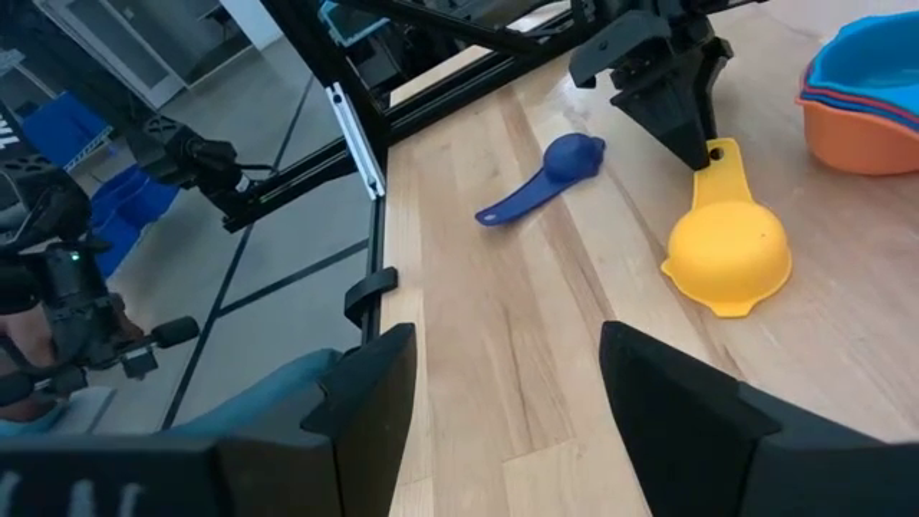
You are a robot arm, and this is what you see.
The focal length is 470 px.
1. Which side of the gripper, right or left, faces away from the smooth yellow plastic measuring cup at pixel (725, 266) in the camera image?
Left
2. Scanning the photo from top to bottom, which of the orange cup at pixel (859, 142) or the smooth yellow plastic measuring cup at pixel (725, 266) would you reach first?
The orange cup
